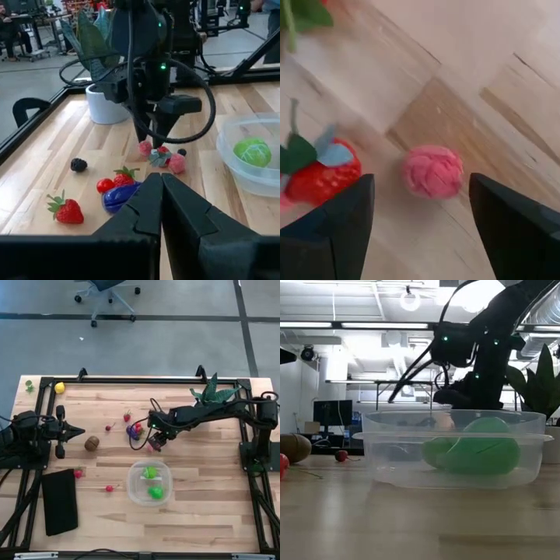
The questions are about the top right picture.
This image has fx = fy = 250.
Input: In the real world, how wide is the small pink berry at pixel (433, 171), in mm? Roughly is fine. Number only.
Output: 28
Input: What's the camera's distance to the small pink berry at pixel (433, 171), in mm? Roughly is fine. Number only.
Output: 108
